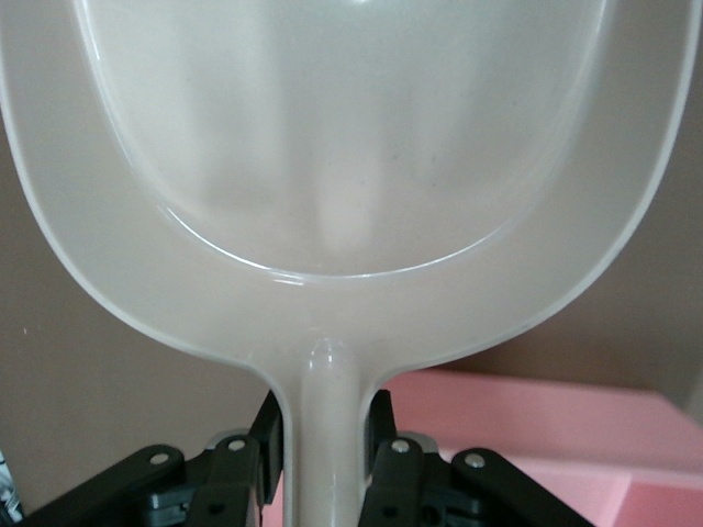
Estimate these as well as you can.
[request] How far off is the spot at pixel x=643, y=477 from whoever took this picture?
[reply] It's roughly 250 millimeters from the lens.
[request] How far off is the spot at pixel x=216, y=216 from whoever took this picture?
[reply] It's roughly 190 millimeters from the lens.
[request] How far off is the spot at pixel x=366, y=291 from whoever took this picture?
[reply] It's roughly 186 millimeters from the lens.
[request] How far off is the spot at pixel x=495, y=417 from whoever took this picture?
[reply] It's roughly 281 millimeters from the lens.
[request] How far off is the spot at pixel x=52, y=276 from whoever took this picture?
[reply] It's roughly 337 millimeters from the lens.
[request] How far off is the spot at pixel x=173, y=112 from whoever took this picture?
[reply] It's roughly 177 millimeters from the lens.
